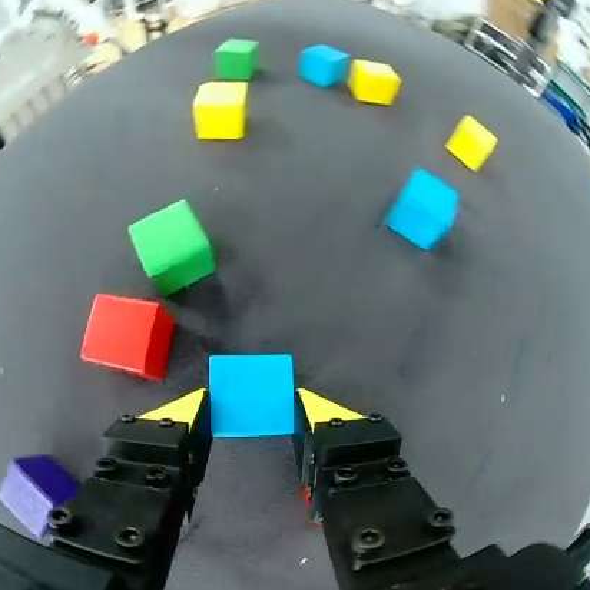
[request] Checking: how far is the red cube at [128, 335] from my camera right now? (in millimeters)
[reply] ~112 millimeters
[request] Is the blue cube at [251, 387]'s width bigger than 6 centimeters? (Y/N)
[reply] N
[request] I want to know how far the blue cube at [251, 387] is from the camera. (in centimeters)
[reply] ~10.1 centimeters
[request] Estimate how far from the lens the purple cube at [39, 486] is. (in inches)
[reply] ~3.3 inches
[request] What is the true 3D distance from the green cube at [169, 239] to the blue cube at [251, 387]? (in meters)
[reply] ~0.072 meters
